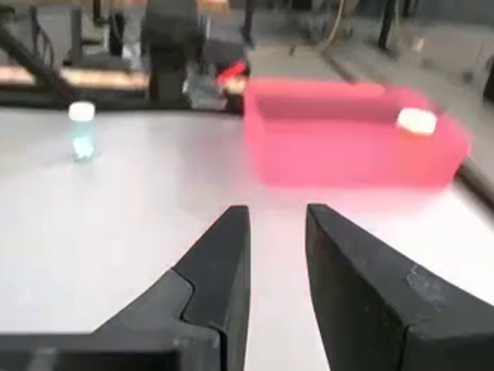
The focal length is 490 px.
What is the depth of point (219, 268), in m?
0.077
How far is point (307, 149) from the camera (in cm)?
56.2
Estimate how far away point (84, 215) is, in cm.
50.0
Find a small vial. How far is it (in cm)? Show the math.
Location: (84, 126)
Edge pixels: (81, 102), (81, 159)
Span in pixels = 159 - 102 = 57 px
Actual span ~ 7.1 cm
Depth = focal length * actual span / span in pixels = 490 * 7.1 / 57 = 61.0 cm
